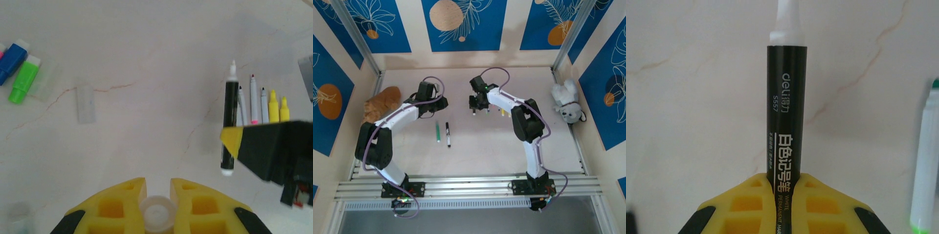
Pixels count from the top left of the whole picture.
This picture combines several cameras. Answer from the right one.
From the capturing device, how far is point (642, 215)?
0.565ft

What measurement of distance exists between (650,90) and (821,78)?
0.438 ft

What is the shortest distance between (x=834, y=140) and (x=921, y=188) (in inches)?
2.12

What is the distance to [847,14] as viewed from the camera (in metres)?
0.109

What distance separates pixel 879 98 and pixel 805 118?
4.5 centimetres

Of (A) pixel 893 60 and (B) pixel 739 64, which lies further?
(B) pixel 739 64

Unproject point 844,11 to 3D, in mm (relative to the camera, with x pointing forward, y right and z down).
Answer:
(109, 36, -61)

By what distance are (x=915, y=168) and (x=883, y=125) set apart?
1.20 inches

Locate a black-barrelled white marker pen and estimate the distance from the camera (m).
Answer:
(787, 97), 0.070 m

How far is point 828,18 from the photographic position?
112 mm

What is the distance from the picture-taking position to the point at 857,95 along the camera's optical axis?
11.3 cm

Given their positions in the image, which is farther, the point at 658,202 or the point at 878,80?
the point at 658,202

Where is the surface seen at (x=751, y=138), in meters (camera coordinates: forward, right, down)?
(0.134, -0.021, 0.015)

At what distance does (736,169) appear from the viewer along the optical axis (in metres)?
0.141

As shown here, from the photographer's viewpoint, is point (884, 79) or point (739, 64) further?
point (739, 64)

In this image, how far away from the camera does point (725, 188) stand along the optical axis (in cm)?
14.5

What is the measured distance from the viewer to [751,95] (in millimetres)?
130

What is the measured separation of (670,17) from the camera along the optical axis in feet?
0.457
